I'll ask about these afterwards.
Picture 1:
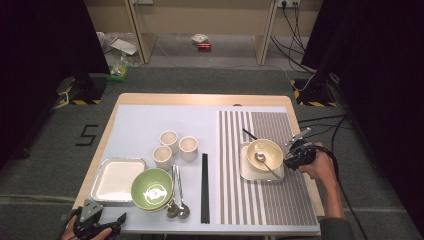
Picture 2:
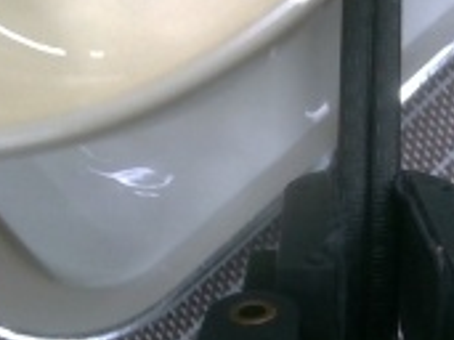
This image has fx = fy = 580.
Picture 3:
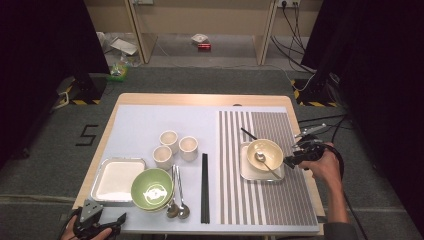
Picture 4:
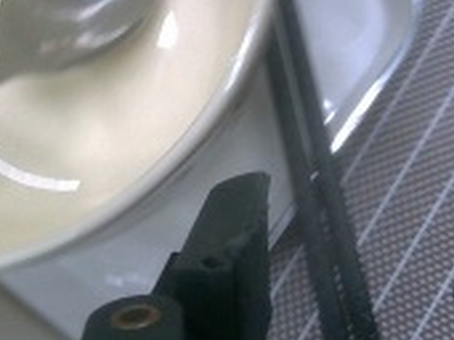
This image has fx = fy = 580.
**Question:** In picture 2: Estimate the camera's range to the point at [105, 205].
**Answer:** 5.2 inches or so.

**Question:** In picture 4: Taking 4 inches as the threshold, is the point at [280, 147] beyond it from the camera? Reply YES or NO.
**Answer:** YES

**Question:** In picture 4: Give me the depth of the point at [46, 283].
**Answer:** It's about 6.7 inches away.

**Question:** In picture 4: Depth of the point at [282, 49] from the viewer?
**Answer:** I'd say 6.5 inches.

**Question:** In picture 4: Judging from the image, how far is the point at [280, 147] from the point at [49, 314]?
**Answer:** I'd say 3.1 inches.

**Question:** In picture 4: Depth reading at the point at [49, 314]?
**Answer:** It's 6.6 inches away.

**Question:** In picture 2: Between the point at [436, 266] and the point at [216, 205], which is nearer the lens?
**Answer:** I'd say the point at [436, 266].

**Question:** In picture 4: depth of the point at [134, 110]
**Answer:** 6.3 inches or so.

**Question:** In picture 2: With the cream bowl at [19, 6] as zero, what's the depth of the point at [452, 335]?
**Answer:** Roughly -2.0 inches.

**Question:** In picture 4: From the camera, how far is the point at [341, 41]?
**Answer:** About 6.6 inches from the camera.

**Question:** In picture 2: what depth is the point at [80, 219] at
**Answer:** I'd estimate 5.2 inches.

